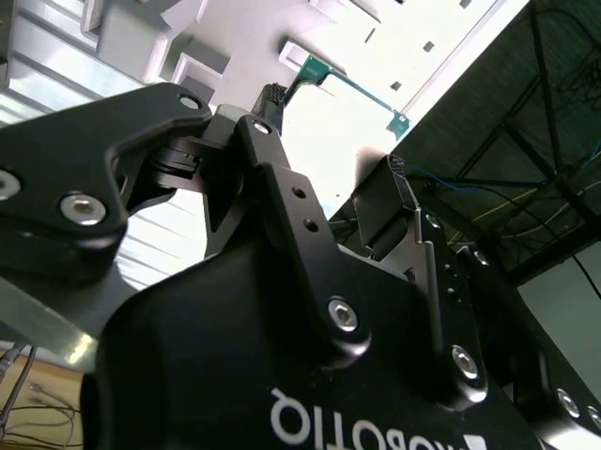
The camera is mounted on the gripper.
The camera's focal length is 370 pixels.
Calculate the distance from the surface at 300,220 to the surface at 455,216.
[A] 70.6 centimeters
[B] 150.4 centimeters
[B]
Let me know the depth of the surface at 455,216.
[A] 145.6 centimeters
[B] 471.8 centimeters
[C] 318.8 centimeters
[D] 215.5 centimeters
[A]
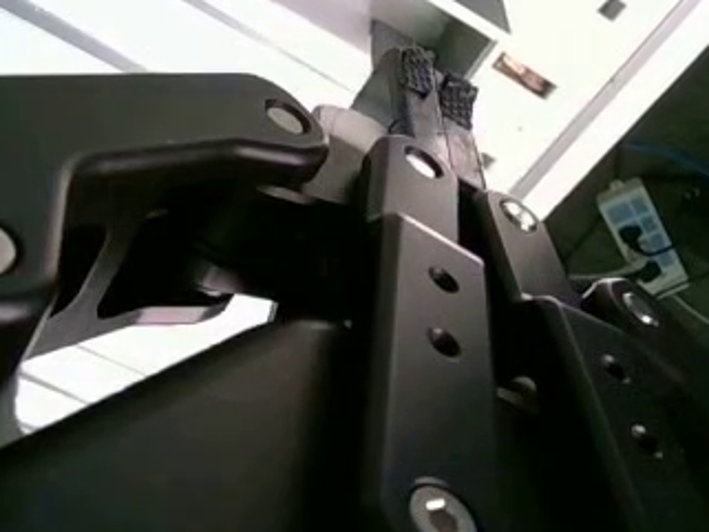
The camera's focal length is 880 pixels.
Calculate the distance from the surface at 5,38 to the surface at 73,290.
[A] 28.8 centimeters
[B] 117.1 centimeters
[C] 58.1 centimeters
[A]
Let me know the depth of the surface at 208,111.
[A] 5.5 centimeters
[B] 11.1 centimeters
[B]
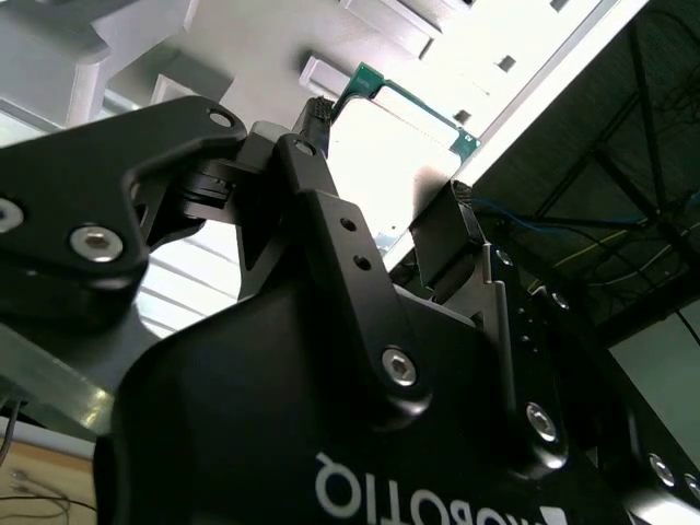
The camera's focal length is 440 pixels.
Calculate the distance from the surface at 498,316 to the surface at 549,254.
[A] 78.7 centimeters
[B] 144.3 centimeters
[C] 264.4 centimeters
[B]
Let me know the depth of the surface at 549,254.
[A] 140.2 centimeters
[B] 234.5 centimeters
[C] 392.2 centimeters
[A]
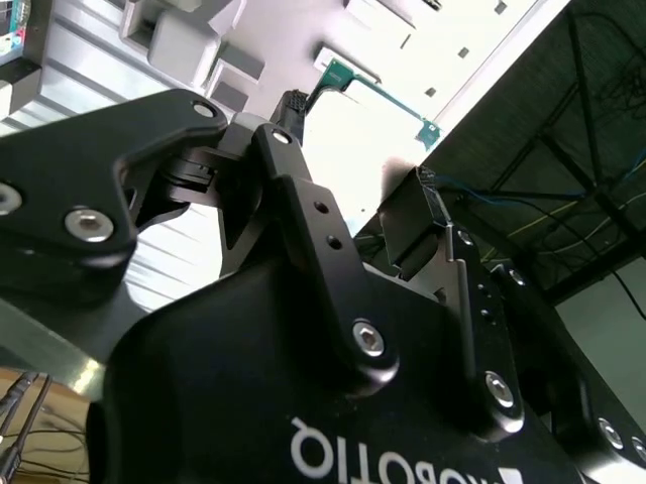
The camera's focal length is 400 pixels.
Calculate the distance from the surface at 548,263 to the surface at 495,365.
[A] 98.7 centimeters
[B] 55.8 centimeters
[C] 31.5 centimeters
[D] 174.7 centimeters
[D]
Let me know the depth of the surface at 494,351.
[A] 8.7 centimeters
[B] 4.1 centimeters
[A]
